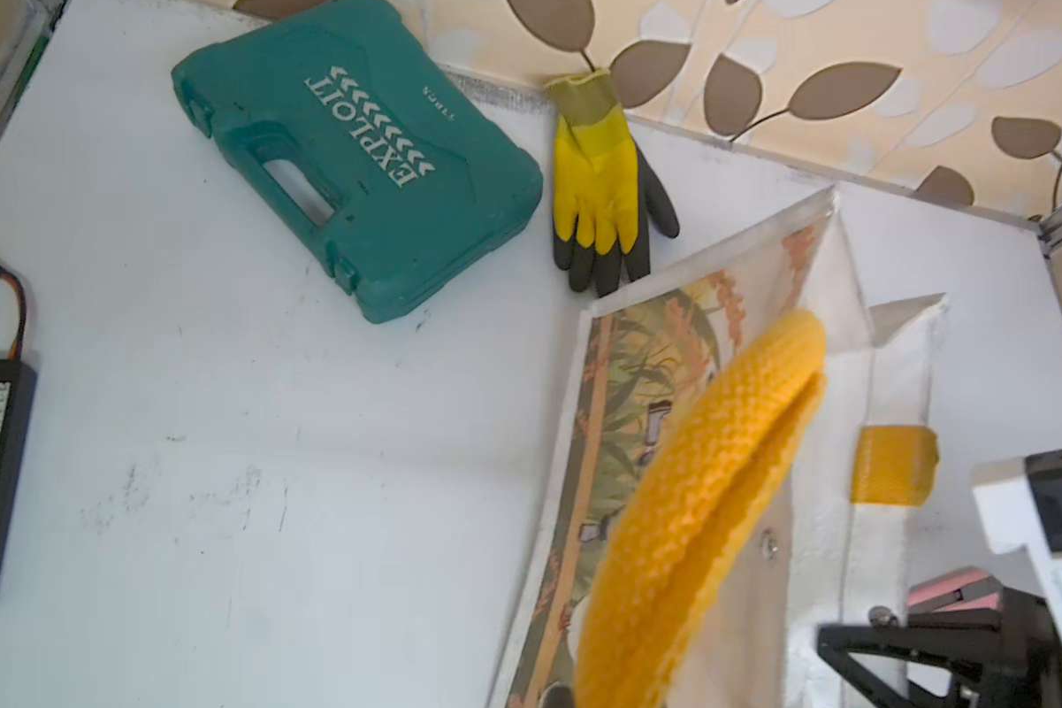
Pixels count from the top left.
Question: is the green tool case thinner than 30 cm across
Answer: Yes.

Question: Where along the depth axis is the green tool case, counting from the camera?
Answer: 48.0 cm.

